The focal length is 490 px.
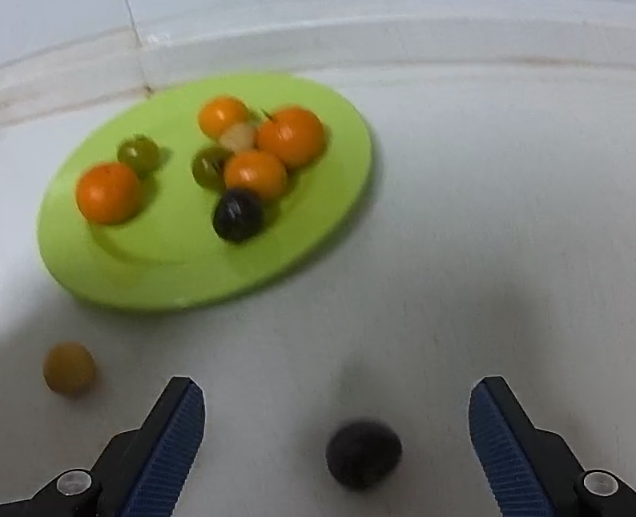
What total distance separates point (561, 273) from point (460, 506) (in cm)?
13.0

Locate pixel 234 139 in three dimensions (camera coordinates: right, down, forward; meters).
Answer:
(-0.052, -0.073, 0.297)

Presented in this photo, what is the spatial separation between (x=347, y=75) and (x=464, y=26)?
10.6cm

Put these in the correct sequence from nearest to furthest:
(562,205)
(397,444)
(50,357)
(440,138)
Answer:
(397,444)
(50,357)
(562,205)
(440,138)

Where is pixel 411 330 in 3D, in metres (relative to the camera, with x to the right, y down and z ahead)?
(0.043, 0.033, 0.224)

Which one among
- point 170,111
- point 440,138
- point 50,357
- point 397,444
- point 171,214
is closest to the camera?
point 397,444

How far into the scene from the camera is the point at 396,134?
12.79 inches

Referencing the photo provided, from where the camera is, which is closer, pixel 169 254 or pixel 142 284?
pixel 142 284

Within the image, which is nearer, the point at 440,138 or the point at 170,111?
the point at 440,138

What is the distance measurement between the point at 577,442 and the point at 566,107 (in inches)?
10.16

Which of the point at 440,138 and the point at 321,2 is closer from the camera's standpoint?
the point at 440,138

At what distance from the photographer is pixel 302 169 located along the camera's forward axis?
29.6 cm

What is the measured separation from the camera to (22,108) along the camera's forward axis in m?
0.427

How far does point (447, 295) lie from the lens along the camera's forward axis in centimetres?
23.4

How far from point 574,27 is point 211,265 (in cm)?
34.8

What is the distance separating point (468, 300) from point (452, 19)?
24.7cm

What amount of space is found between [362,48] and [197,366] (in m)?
0.287

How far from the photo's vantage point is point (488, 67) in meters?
0.376

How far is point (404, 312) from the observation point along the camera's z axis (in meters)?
0.232

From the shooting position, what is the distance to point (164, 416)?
0.317 ft

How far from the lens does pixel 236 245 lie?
0.261m

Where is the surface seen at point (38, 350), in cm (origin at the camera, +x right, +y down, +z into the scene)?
(-15.7, 5.2, 24.2)

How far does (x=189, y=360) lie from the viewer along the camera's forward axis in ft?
0.748
